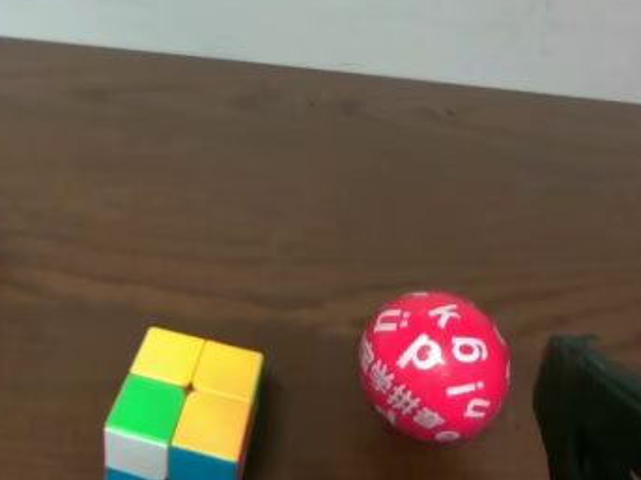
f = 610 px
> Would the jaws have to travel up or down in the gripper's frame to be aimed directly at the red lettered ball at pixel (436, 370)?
Down.
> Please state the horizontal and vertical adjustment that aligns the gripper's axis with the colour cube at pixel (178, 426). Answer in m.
Left by 0.02 m; down by 0.10 m.
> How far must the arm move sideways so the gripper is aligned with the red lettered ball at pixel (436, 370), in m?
Right by 0.08 m.
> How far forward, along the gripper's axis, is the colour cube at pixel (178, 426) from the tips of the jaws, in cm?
8 cm.
